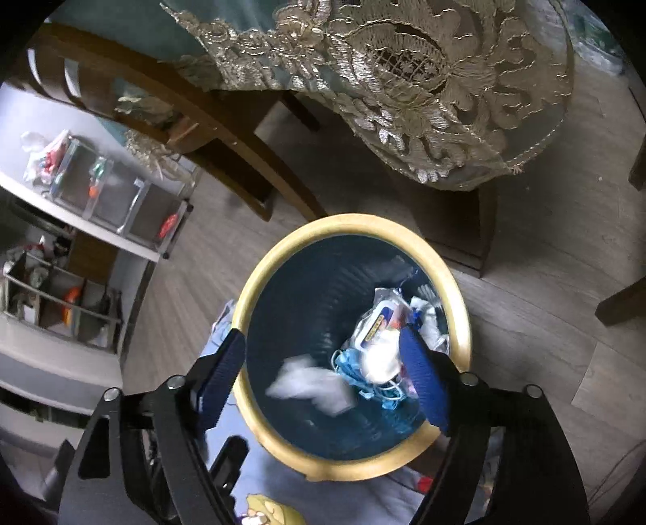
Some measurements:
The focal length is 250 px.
From the blurred white tissue seen at (311, 386) to the surface at (302, 391) it is 2.2cm.
Between the surface at (159, 340) and the surface at (225, 265), the distance is 62.8cm.
Relative to the surface at (195, 80), the surface at (159, 340) is further back by 78.0cm.
Weighing the blurred white tissue seen at (311, 386) against the surface at (225, 265) for camera distance, the nearer is the blurred white tissue seen at (311, 386).
Of the surface at (448, 152) and the surface at (188, 290), the one in front from the camera's view is the surface at (448, 152).
